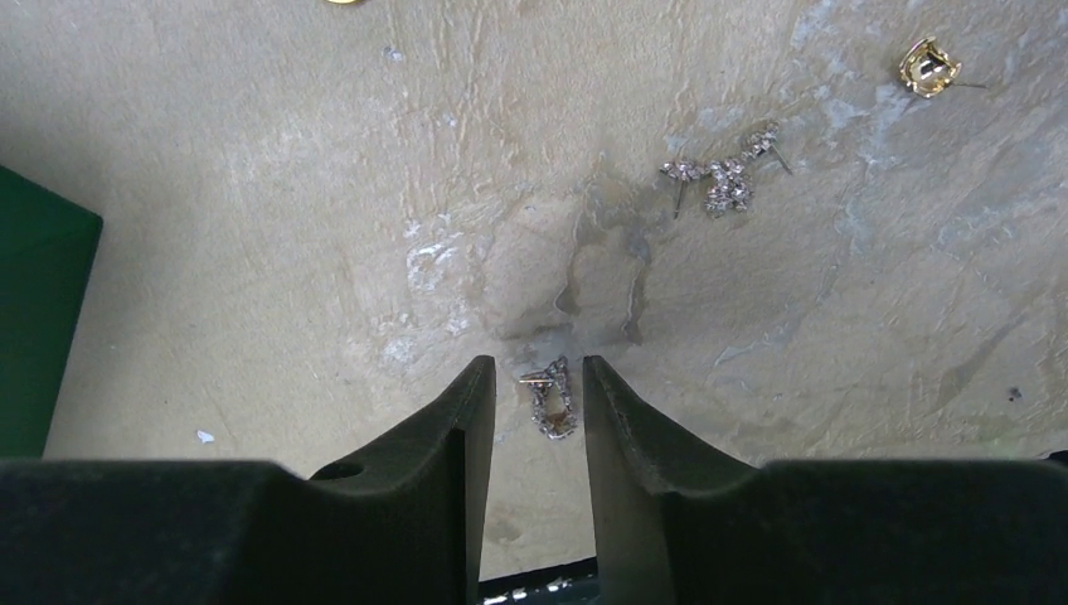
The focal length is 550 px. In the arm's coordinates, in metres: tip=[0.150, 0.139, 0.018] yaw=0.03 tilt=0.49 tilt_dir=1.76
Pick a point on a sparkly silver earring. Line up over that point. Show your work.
Sparkly silver earring: at (558, 422)
Going straight down, the gripper lands at: (542, 345)
Error right in the image ≈ 0.005 m
Error up in the image ≈ -0.028 m
Image right, in the arm's axes = (cos(yaw), sin(yaw)) = (cos(0.03), sin(0.03)) = (1.000, 0.030)
Image up, in the arm's axes = (-sin(yaw), cos(yaw)) = (-0.030, 1.000)
Move = error right × image right + error up × image up = 0.005 × (1.000, 0.030) + (-0.028) × (-0.030, 1.000) = (0.006, -0.028) m
Goal = tip + move = (0.150, 0.139) + (0.006, -0.028) = (0.156, 0.111) m
Distance to move = √(0.006² + (-0.028)²) = 0.029 m
Lined up before the move (within 0.02 m)? 0.029 ≥ 0.02, so no
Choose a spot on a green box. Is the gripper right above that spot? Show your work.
Green box: at (49, 230)
Going straight down, the gripper lands at: (542, 345)
Error right in the image ≈ -0.126 m
Error up in the image ≈ 0.038 m
Image right, in the arm's axes = (cos(yaw), sin(yaw)) = (cos(0.03), sin(0.03)) = (1.000, 0.030)
Image up, in the arm's axes = (-sin(yaw), cos(yaw)) = (-0.030, 1.000)
Move = error right × image right + error up × image up = -0.126 × (1.000, 0.030) + 0.038 × (-0.030, 1.000) = (-0.127, 0.034) m
Goal = tip + move = (0.150, 0.139) + (-0.127, 0.034) = (0.023, 0.173) m
Distance to move = √((-0.127)² + 0.034²) = 0.131 m
Lined up (within 0.02 m)? 0.131 ≥ 0.02, so no
